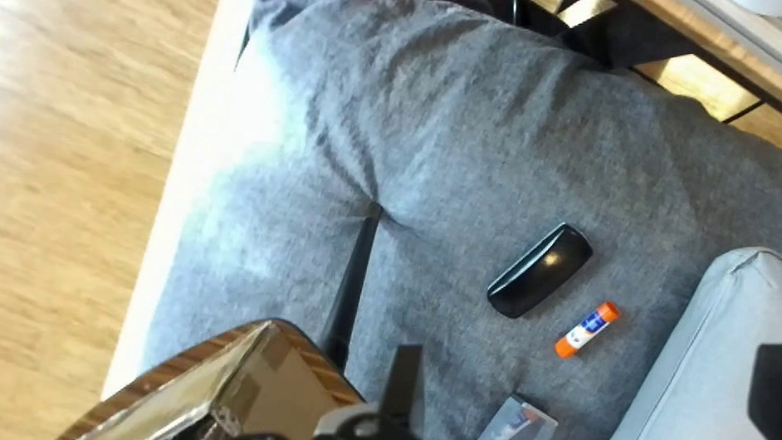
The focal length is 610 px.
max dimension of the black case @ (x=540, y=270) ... 16 cm
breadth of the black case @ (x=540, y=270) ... 6 cm
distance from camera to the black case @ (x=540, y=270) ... 82 cm
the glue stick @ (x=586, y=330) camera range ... 85 cm
